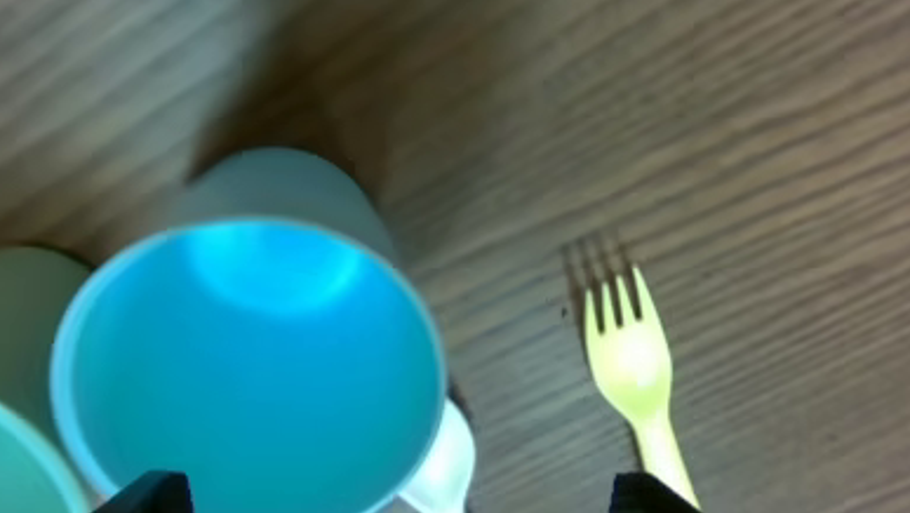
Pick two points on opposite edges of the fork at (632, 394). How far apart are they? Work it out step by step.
Actual span ≈ 2.1 cm
Opposite edges: (608, 402), (671, 383)
Apparent span = √((671 − 608)² + (402 − 383)²) = 66 px
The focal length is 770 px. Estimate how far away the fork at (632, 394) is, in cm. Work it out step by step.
Distance = focal length × actual span / apparent span = 770 × 2.1 / 66 = 24.5 cm
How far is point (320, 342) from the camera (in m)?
0.217
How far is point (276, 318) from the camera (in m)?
0.230
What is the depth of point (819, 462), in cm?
27.1
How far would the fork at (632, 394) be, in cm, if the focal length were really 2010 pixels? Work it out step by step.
Distance = focal length × actual span / apparent span = 2010 × 2.1 / 66 = 64.0 cm
